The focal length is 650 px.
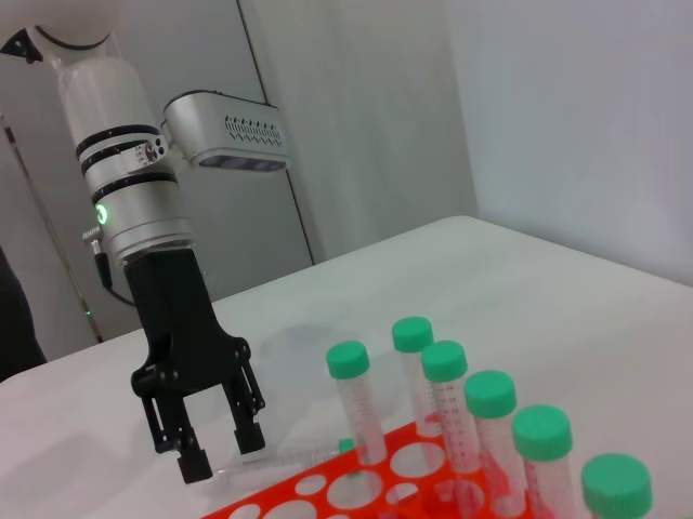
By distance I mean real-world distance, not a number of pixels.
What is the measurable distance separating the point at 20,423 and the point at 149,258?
0.291m

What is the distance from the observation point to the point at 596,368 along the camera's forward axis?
0.492 metres

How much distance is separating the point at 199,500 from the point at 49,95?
1.669 m

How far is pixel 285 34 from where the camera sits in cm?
165.4

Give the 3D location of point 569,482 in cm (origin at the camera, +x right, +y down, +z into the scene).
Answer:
(8.5, 8.8, 26.2)

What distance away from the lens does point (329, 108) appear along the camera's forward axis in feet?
5.160

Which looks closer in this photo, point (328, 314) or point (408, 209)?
point (328, 314)

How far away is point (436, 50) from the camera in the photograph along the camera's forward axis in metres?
1.079

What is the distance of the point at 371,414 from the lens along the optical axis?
35.8 centimetres

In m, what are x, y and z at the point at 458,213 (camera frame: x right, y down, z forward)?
(0.191, -0.087, 1.195)

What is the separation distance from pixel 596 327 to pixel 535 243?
0.694 feet

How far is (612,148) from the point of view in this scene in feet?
1.999

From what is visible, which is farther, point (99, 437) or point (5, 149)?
point (5, 149)

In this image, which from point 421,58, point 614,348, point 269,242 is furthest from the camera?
point 269,242

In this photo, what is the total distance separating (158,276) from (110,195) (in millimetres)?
60

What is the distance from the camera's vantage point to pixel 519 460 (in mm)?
294

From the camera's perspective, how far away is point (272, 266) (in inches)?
84.71

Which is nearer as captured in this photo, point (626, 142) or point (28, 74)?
point (626, 142)

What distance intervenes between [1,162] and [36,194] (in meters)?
0.119

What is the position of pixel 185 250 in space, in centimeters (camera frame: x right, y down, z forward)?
(-11.2, -0.7, 43.7)

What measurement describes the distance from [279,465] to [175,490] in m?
0.074

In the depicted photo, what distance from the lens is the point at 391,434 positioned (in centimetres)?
38.8

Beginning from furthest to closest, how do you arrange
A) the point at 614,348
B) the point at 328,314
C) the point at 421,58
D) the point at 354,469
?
1. the point at 421,58
2. the point at 328,314
3. the point at 614,348
4. the point at 354,469
